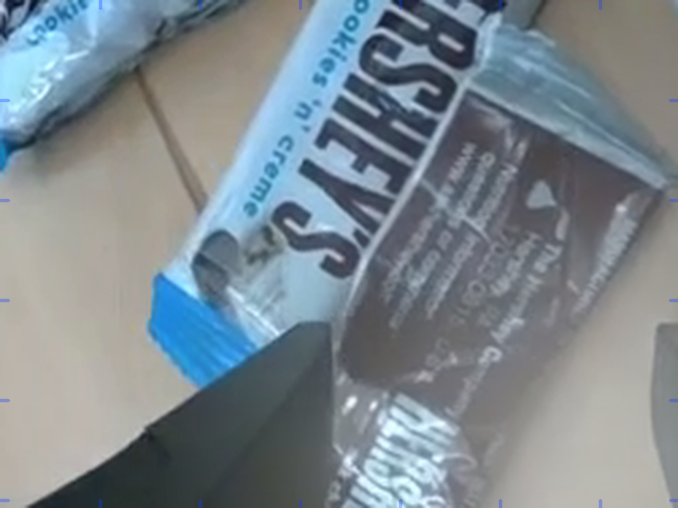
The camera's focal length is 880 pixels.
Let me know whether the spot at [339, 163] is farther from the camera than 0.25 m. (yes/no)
no

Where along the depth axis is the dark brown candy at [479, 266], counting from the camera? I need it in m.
~0.11 m

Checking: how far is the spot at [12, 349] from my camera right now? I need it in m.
~0.17 m

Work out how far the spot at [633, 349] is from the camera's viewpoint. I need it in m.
~0.11 m

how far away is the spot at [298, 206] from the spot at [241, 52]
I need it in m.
~0.03 m

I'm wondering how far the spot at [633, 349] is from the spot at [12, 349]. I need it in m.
~0.11 m

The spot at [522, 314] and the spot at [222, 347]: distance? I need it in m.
~0.05 m

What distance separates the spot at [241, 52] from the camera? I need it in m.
~0.14 m

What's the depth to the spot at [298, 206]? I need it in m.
~0.12 m

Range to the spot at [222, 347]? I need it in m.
~0.13 m

